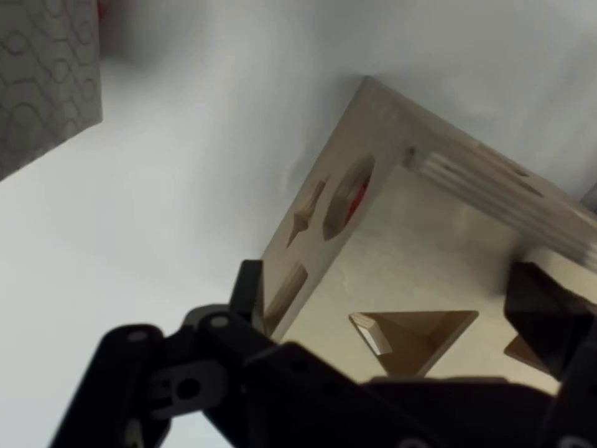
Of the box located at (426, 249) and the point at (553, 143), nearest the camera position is the box located at (426, 249).
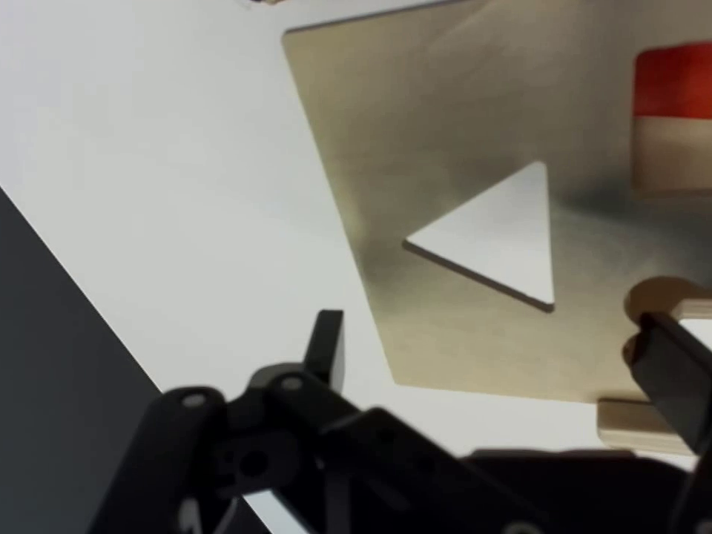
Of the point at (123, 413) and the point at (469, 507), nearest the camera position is the point at (469, 507).
